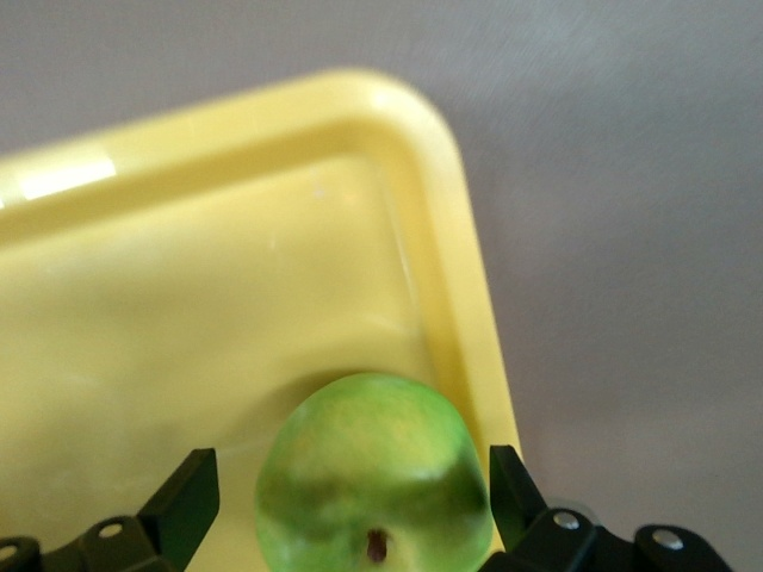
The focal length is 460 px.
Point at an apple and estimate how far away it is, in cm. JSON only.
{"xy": [374, 474], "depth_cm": 14.0}
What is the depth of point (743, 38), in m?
0.18
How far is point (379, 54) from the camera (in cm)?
16.8
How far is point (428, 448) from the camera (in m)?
0.15
